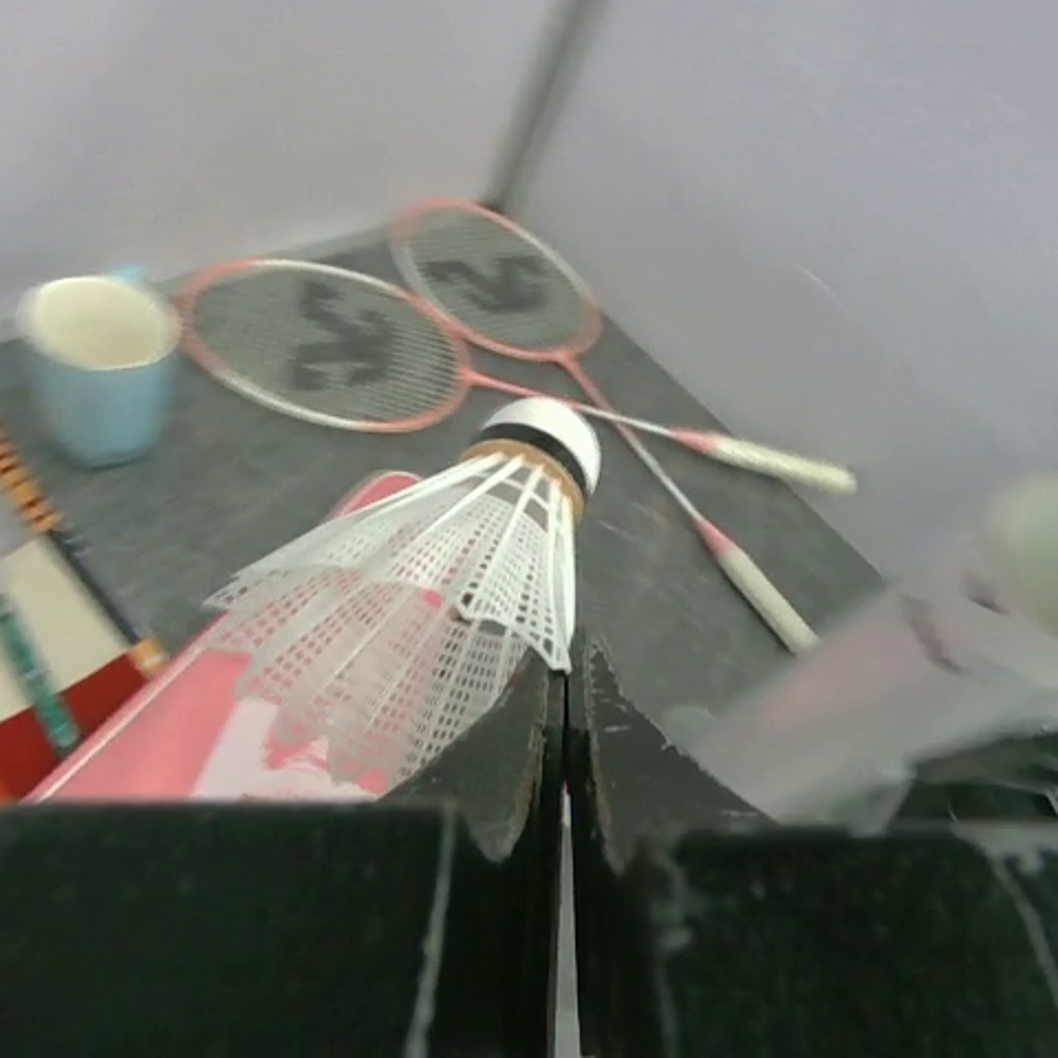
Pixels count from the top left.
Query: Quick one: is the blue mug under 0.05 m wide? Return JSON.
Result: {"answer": false}
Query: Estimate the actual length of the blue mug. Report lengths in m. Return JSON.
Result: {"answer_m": 0.124}
